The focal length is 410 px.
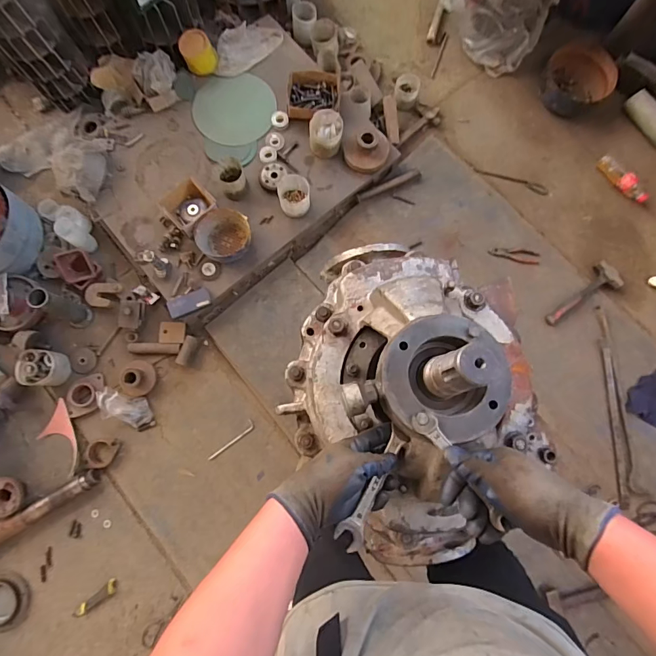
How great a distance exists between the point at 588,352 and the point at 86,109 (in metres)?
1.996

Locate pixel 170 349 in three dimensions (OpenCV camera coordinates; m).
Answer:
(-0.527, 0.071, 1.374)

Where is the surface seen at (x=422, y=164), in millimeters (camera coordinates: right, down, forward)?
(354, -615, 1541)

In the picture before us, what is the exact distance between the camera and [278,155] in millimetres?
1433

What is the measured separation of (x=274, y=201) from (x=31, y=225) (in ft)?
2.677

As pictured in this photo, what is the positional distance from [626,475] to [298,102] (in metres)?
1.686

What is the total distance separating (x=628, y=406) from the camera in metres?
1.359

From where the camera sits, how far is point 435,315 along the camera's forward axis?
20.86 inches

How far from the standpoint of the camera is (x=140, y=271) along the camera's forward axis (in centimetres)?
142.7

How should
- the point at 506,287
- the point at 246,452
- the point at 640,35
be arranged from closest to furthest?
1. the point at 506,287
2. the point at 246,452
3. the point at 640,35

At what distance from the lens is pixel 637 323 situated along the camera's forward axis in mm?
1432

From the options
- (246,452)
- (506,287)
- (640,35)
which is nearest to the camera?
(506,287)

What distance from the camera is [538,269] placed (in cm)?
145.5

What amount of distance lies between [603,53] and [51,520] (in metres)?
2.476

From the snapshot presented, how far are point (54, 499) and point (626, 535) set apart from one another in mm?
1468

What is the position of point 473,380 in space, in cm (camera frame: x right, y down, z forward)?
(14.5, 5.2, 40.7)

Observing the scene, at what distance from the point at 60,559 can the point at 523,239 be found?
186.3cm

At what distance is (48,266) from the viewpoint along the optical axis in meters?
1.438

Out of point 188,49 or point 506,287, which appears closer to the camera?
point 506,287

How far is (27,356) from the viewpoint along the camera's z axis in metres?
1.276

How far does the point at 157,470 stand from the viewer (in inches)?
52.20

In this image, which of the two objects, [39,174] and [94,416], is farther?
[39,174]

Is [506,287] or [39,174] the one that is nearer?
[506,287]
